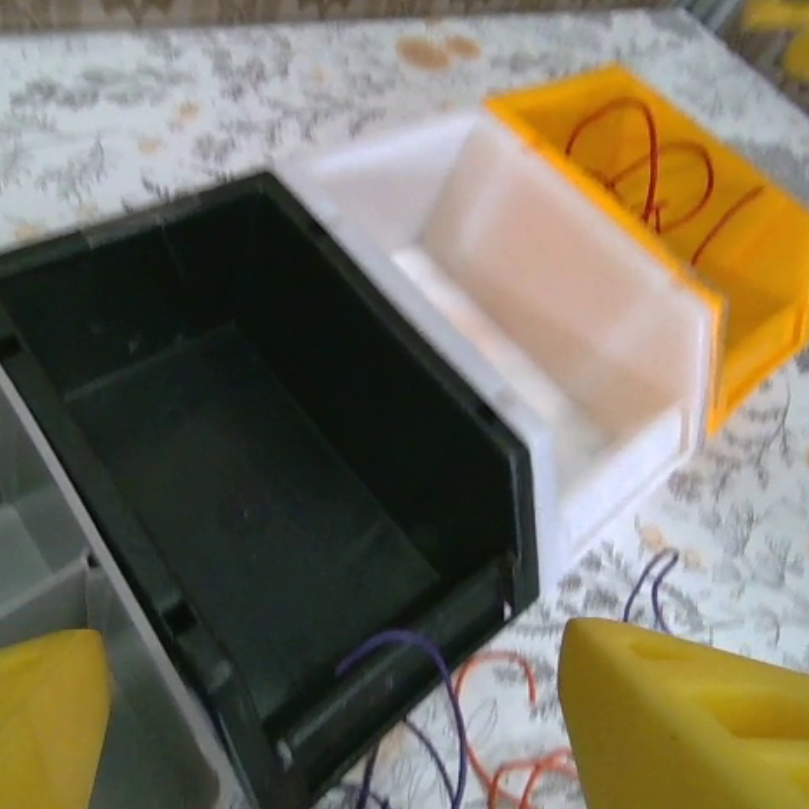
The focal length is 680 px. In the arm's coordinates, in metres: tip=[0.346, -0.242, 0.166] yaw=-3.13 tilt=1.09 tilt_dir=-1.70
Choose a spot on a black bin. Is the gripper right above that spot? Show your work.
Black bin: at (244, 462)
Where the gripper would land: (241, 757)
Gap right in the picture ≈ 0.002 m
Gap up in the picture ≈ 0.114 m
Picture right, in the arm's axes = (cos(yaw), sin(yaw)) = (cos(-3.13), sin(-3.13)) = (-1.000, -0.012)
Picture up, in the arm's axes = (-sin(yaw), cos(yaw)) = (0.012, -1.000)
Move = gap right · picture right + gap up · picture up = 0.002 · (-1.000, -0.012) + 0.114 · (0.012, -1.000) = (-0.001, -0.114) m
Target = tip + move = (0.346, -0.242) + (-0.001, -0.114) = (0.345, -0.356) m
Distance to move = √((-0.001)² + (-0.114)²) = 0.114 m
Lined up (within 0.02 m)? 0.114 ≥ 0.02, so no
